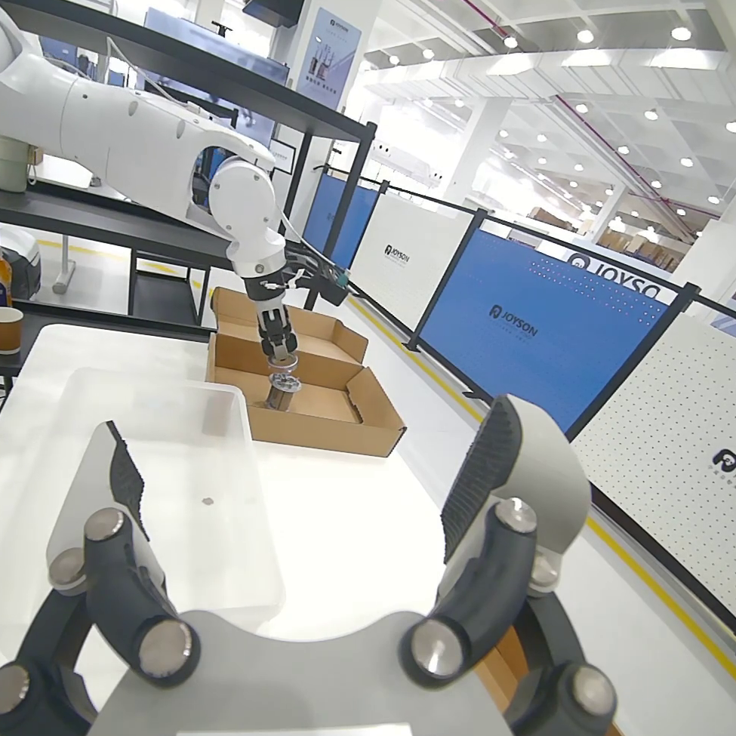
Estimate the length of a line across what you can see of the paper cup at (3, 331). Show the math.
Real span ≈ 11.4 cm
Edge pixels: (3, 306), (3, 354)
Span in pixels = 354 - 306 = 48 px
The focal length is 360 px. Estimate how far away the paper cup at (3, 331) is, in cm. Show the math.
Distance from the camera = focal length * real span / span in pixels = 360 * 11.4 / 48 = 85.5 cm
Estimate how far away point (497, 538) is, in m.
0.070
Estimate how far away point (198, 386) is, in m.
0.464
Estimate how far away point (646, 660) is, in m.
1.057
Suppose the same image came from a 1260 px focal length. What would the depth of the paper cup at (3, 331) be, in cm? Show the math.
Distance from the camera = focal length * real span / span in pixels = 1260 * 11.4 / 48 = 299.2 cm
